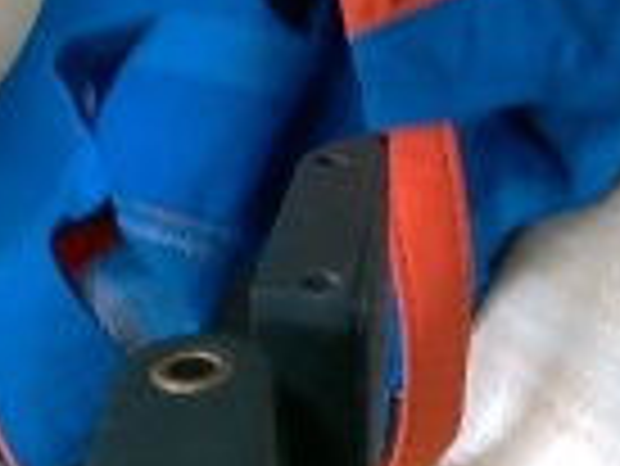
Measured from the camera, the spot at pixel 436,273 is 16.8 cm away.
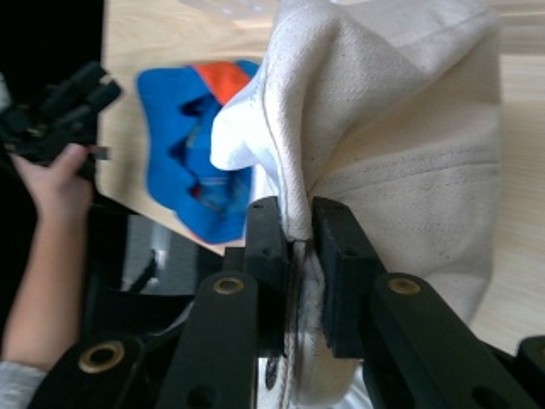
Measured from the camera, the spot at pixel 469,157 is 14.2 cm away.
